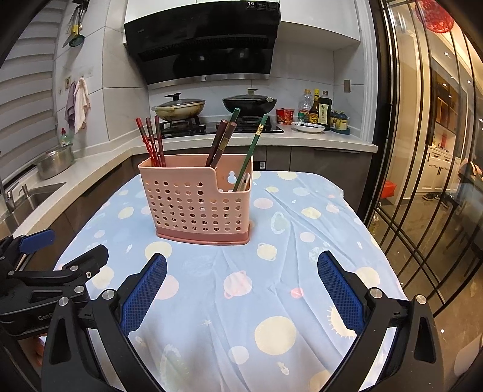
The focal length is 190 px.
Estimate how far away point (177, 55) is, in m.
0.889
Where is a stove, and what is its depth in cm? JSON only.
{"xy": [211, 127], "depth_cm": 94.4}
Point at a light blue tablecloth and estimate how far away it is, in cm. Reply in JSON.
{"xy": [241, 289], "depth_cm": 24.8}
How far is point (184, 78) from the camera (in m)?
1.058
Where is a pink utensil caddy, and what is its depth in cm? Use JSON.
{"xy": [198, 205], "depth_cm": 28.9}
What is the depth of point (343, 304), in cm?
6.9
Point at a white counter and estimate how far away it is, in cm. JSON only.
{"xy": [317, 139], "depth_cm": 82.1}
